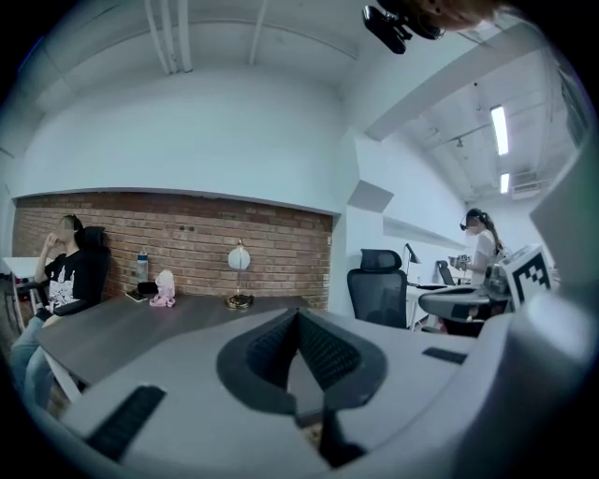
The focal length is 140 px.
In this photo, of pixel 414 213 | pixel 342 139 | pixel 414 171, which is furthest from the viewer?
pixel 414 171

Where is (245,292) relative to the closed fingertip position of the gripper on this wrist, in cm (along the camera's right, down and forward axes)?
(-37.8, 31.0, 79.3)

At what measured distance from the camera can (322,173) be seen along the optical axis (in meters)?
1.03

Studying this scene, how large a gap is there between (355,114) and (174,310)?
79.37 inches

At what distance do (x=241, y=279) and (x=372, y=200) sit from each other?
1156mm

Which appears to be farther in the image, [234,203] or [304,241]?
[304,241]

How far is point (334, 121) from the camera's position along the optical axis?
1144mm

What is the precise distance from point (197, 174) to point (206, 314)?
80.3 cm

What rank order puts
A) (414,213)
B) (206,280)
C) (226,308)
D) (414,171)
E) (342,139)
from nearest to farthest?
(226,308), (206,280), (342,139), (414,213), (414,171)

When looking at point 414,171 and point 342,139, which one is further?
point 414,171

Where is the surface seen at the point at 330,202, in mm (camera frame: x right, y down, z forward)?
(237, -282, 1038)

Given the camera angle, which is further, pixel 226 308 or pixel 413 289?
pixel 413 289

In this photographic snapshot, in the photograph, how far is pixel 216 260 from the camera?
0.85 meters

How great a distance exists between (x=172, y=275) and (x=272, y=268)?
654 millimetres

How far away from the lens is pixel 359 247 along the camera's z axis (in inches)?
40.58

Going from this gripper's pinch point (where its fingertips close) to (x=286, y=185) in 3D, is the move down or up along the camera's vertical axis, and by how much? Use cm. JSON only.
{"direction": "up", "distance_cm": 42.0}

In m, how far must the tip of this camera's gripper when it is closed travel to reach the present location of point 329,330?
0.04

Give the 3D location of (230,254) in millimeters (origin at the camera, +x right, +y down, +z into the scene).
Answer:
(-408, 91, 787)

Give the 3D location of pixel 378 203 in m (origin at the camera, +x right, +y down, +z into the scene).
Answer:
(0.658, -0.302, 1.069)

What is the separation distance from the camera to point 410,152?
171.8cm

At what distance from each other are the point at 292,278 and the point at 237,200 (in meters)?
0.69

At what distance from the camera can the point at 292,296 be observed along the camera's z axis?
3.343 ft

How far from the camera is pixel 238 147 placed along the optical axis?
2.660ft

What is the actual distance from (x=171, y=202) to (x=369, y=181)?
4.575ft

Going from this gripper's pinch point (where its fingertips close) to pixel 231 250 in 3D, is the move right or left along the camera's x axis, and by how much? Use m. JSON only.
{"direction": "left", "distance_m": 0.465}

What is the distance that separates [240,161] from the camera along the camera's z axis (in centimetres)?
81.2

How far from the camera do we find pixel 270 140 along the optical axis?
35.26 inches
